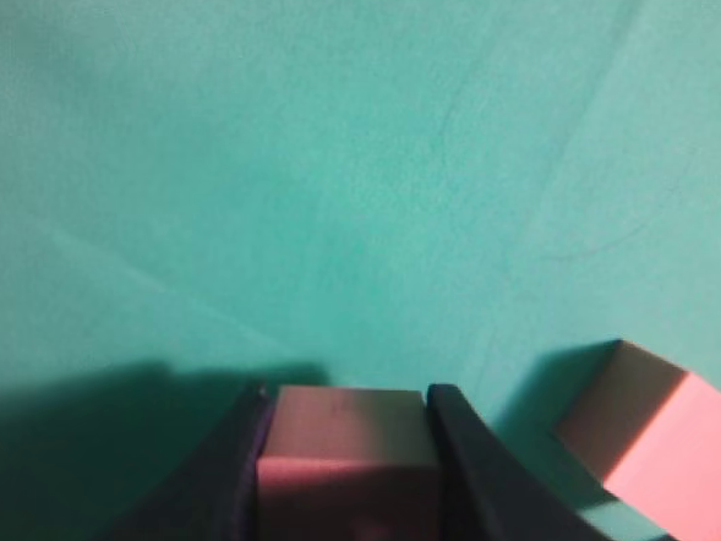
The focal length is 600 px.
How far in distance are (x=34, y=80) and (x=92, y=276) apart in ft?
0.166

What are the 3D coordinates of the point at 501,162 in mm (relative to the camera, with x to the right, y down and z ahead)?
(35, -27, 149)

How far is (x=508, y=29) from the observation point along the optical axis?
5.72 inches

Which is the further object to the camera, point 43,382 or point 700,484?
point 43,382

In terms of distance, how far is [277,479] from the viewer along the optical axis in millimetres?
96

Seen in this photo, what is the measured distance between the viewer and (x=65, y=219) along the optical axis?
0.151 meters

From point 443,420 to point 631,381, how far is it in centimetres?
6.6

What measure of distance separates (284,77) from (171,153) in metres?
0.034

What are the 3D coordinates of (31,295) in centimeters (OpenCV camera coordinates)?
(-8.4, 0.6, 15.3)

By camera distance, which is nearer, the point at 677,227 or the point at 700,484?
the point at 700,484

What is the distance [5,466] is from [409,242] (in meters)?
0.120

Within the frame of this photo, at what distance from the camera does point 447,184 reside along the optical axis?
0.150m

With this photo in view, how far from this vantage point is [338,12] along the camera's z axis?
0.479 feet

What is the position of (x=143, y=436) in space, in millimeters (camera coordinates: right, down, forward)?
(-56, 43, 158)

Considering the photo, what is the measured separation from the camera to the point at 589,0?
14.4 cm

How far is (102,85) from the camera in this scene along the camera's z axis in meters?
0.148

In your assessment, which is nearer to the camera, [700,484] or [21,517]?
[700,484]

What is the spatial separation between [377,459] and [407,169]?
7.7 centimetres

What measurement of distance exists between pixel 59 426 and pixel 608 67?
0.165 m

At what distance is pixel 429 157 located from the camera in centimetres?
14.9

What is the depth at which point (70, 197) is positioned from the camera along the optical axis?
0.151m
